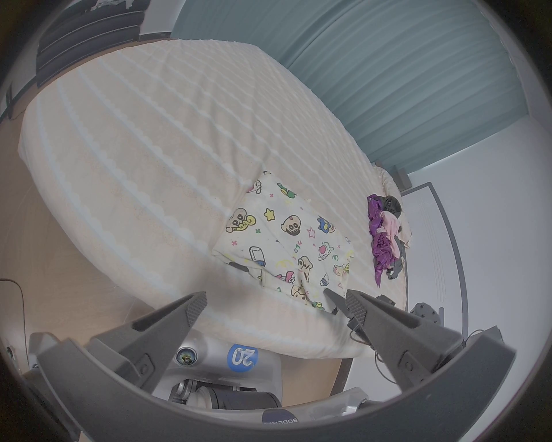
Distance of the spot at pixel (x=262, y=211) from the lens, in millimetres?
249 millimetres
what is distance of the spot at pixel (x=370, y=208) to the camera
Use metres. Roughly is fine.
0.70 metres
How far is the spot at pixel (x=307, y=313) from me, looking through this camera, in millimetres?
285 millimetres
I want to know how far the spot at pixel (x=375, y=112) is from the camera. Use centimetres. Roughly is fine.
104 centimetres
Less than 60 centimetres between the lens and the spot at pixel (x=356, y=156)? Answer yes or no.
no
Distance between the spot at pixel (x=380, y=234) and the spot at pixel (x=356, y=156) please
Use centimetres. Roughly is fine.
59 centimetres
